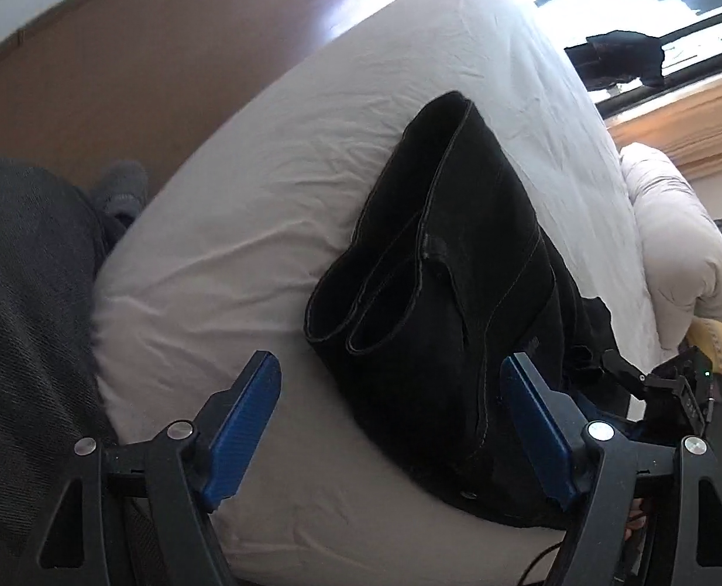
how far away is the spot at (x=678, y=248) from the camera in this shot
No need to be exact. That's 90 cm.
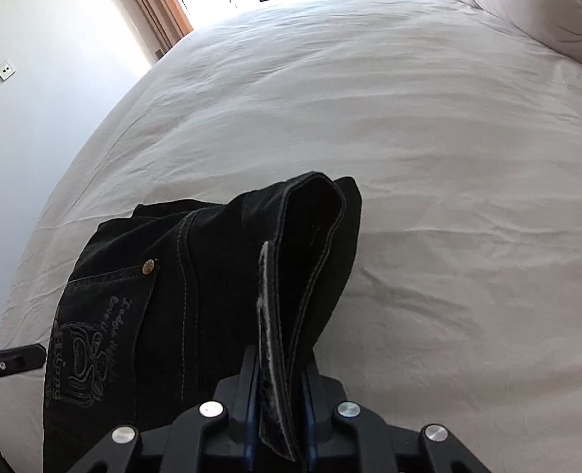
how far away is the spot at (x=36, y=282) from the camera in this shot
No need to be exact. That's 26 cm.
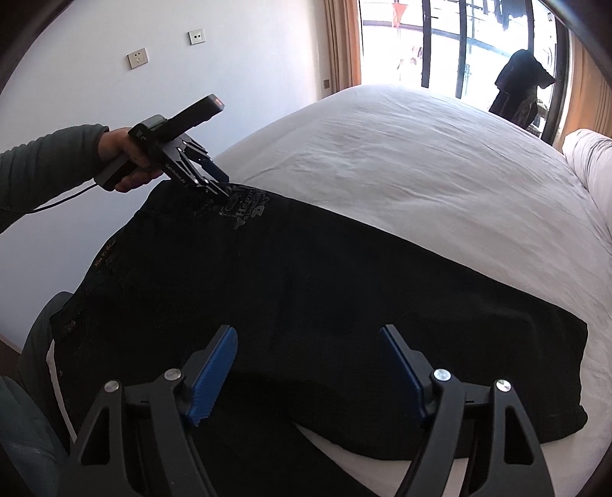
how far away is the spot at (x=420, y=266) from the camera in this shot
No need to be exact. That's 26 cm.
